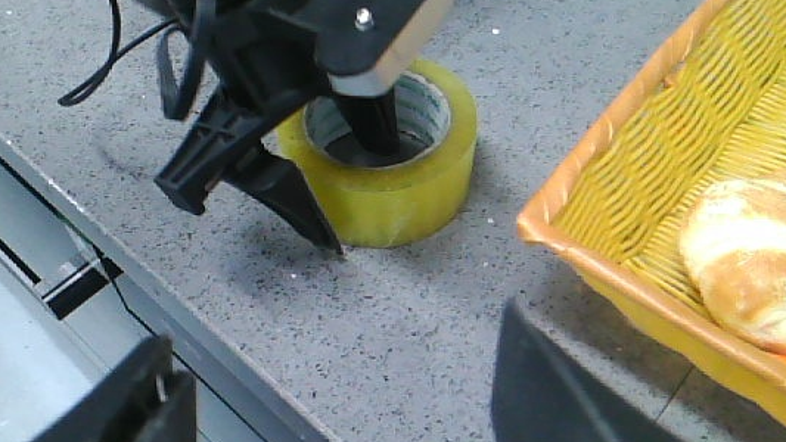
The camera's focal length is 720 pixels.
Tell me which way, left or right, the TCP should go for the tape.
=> right
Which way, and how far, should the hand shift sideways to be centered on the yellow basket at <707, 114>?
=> 8.1 in right
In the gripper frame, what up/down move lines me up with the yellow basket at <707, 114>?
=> 1.4 in down
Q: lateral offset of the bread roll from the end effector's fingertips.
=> 6.9 in right
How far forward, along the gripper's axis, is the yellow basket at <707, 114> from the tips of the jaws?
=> 11.7 in
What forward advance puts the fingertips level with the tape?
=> 9.5 in
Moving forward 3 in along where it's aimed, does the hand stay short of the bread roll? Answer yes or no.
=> yes
